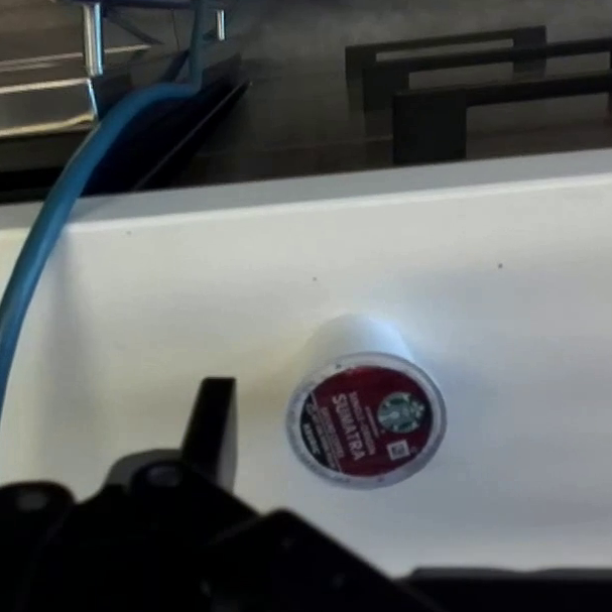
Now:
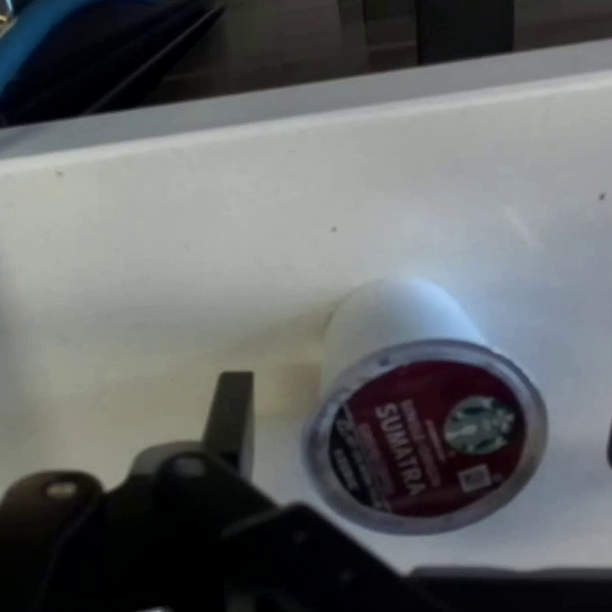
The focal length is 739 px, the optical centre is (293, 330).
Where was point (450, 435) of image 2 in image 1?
[381, 418]
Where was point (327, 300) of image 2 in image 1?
[308, 328]
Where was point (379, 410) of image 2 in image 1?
[334, 398]
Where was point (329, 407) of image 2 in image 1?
[301, 395]
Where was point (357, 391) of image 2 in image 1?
[320, 384]
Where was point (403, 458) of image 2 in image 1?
[350, 432]
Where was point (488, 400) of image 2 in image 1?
[406, 395]
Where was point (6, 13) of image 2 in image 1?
[93, 116]
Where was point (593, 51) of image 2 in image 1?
[496, 166]
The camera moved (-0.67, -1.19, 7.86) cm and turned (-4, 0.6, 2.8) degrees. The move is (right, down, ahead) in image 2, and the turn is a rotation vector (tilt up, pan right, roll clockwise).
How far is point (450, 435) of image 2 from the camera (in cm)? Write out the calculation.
In image 1: (381, 418)
Lens distortion: small
Without the rotation = (381, 418) rotated by (4, -0.6, -2.8) degrees = (376, 362)
Parallax in x = 376 - 450 = -74 px
Pixels from centre = 376 - 293 = 83 px
Depth = (focal length * move right - pixels from centre * move ahead) / parallax = (739 * (-0.67) - 83 * 7.86) / (-74) = (-495.13 - 652.38) / (-74) = -1147.51 / (-74) = 15.5 cm
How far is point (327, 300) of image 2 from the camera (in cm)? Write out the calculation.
In image 1: (308, 328)
Lens distortion: small
Without the rotation = (308, 328) rotated by (4, -0.6, -2.8) degrees = (299, 276)
Parallax in x = 299 - 327 = -28 px
Pixels from centre = 299 - 293 = 6 px
Depth = (focal length * move right - pixels from centre * move ahead) / parallax = (739 * (-0.67) - 6 * 7.86) / (-28) = (-495.13 - 47.16) / (-28) = -542.29 / (-28) = 19.4 cm
